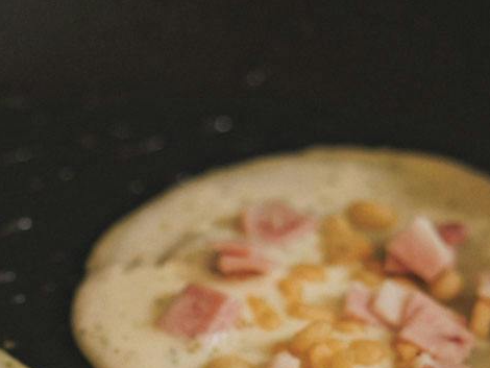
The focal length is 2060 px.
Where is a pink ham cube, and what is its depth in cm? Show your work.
Pixel: (199, 313)
Edge pixels: (158, 319), (240, 305)
Span in pixels = √((240 − 158)² + (319 − 305)²) = 83 px
Real span ≈ 1.7 cm
Distance = focal length × real span / span in pixels = 2060 × 1.7 / 83 = 42.2 cm
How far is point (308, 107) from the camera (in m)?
0.47
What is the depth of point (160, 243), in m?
0.44
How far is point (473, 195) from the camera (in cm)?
45.4
